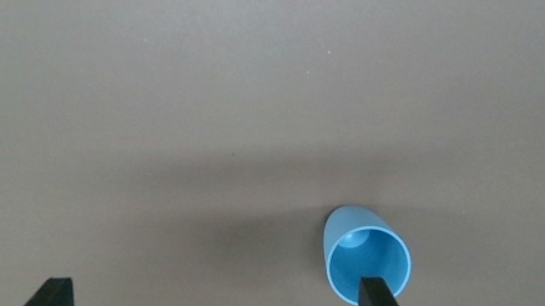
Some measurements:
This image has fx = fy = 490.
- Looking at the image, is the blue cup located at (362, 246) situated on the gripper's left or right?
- Right.
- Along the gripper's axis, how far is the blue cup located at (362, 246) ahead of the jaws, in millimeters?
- Approximately 371 mm.
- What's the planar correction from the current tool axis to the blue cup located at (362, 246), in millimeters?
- 138 mm to the right / 130 mm down.
